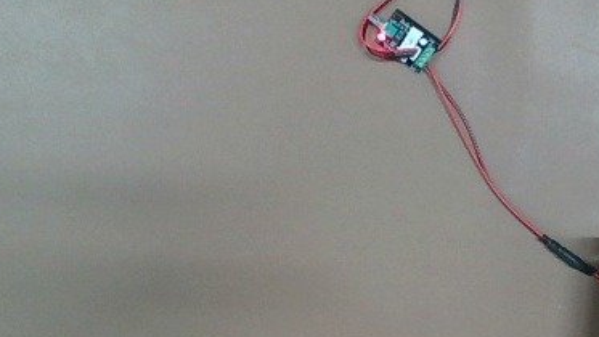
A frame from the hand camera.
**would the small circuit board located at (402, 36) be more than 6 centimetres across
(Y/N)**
N

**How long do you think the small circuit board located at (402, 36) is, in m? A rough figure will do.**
0.05 metres

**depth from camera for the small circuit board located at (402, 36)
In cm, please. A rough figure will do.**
54 centimetres

